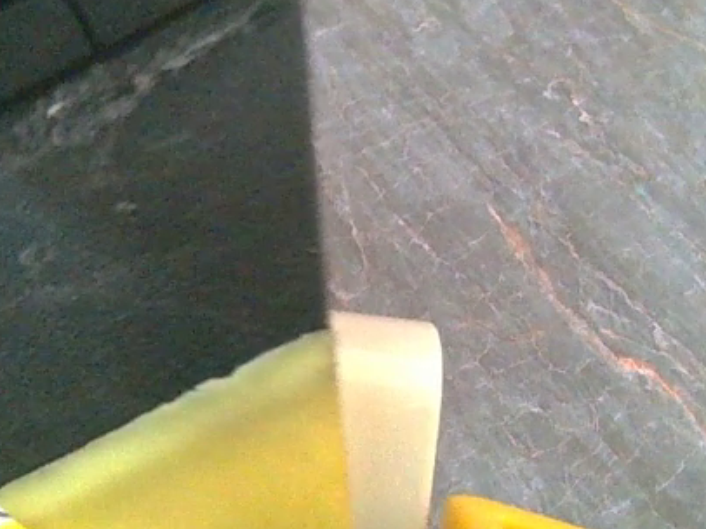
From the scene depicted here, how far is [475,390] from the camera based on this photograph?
282mm

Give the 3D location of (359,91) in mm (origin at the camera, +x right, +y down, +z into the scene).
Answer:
(2, -90, 357)

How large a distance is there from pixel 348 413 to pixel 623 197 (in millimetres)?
341

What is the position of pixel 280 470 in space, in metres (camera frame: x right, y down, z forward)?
(-0.007, 0.019, 0.063)

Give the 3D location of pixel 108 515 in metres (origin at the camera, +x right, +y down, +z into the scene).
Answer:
(-0.022, 0.022, 0.058)

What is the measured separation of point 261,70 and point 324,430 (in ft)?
0.10

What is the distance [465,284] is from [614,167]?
0.480 ft

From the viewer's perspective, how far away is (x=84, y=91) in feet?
0.17

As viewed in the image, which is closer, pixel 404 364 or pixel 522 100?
pixel 404 364

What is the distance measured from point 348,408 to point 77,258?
43 mm

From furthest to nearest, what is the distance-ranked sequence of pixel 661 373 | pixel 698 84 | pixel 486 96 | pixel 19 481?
pixel 698 84 > pixel 486 96 > pixel 661 373 > pixel 19 481

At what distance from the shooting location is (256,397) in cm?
5.7

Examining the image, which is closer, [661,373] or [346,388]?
[346,388]

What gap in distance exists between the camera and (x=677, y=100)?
466 mm

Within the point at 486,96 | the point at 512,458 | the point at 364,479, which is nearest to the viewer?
the point at 364,479

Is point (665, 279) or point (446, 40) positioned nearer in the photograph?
point (665, 279)

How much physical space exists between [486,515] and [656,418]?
25.7 cm

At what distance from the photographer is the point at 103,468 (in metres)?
0.06

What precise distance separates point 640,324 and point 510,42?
7.70 inches

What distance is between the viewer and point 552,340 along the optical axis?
0.31 meters

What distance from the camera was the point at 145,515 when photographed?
0.06 m

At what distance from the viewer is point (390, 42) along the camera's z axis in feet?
1.28

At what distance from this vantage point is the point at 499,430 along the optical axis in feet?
0.91
